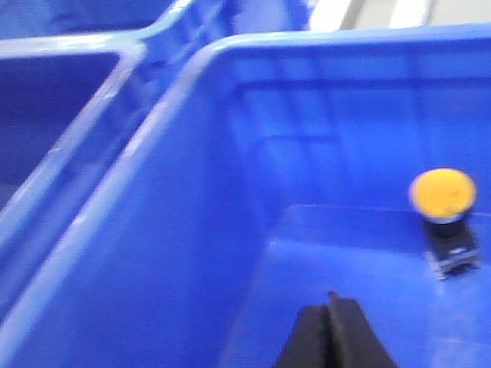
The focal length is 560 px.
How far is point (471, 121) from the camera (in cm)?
33.8
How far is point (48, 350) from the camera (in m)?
0.240
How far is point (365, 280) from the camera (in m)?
0.386
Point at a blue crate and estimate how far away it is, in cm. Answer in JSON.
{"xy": [47, 112], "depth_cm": 43.7}
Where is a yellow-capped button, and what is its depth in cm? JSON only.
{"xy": [442, 193], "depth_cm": 33.1}
